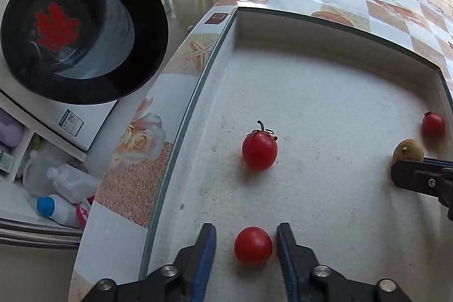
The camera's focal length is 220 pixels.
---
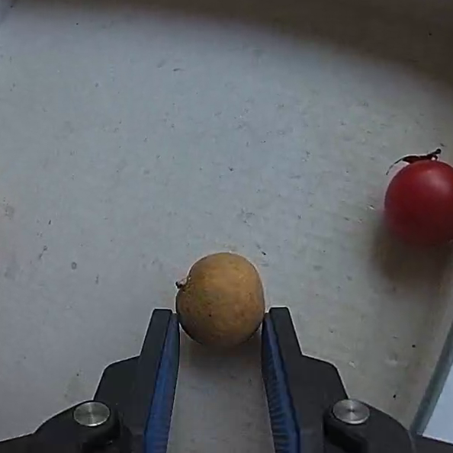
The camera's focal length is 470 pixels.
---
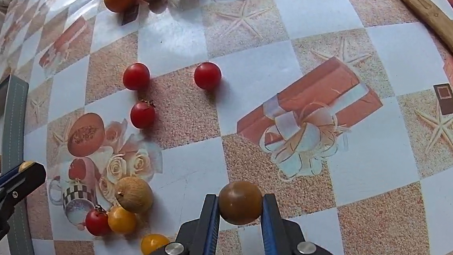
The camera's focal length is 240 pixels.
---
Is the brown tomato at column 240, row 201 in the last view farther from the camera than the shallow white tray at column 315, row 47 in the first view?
no
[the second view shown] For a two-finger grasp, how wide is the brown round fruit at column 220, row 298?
approx. 0.022 m
